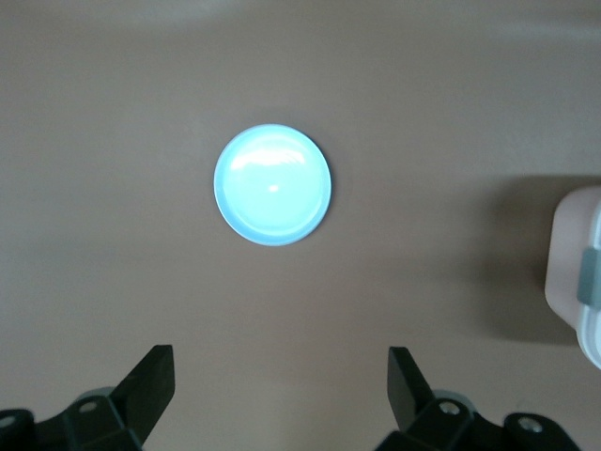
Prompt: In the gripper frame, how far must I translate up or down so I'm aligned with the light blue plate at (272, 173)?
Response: 4.5 inches up

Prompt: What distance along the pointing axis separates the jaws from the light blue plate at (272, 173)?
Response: 16.5 inches

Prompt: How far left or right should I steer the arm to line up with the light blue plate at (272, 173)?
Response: 1.5 inches left

